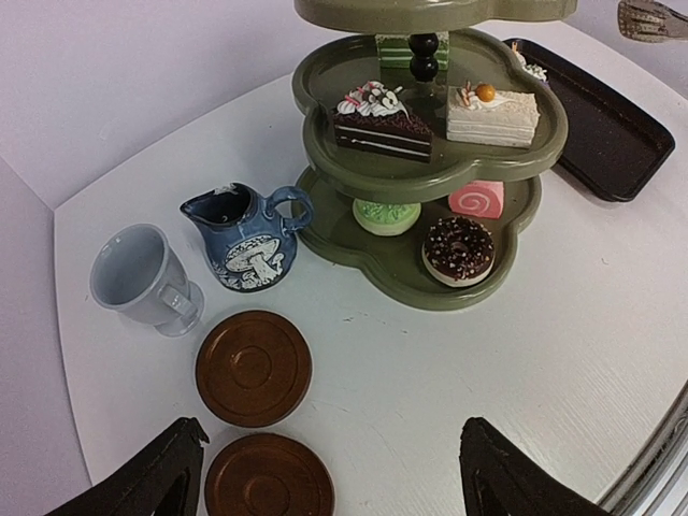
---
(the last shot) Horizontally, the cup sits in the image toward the left.
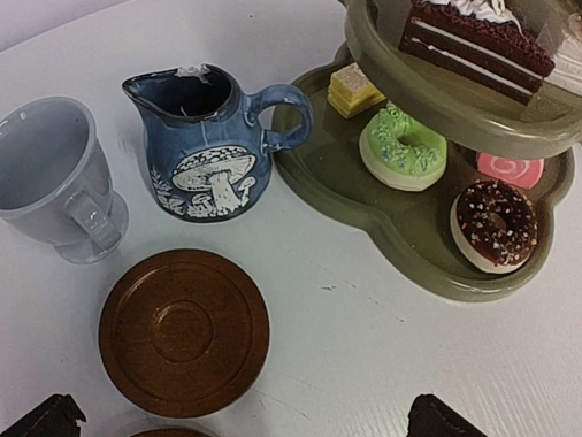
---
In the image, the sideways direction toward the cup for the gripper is left.
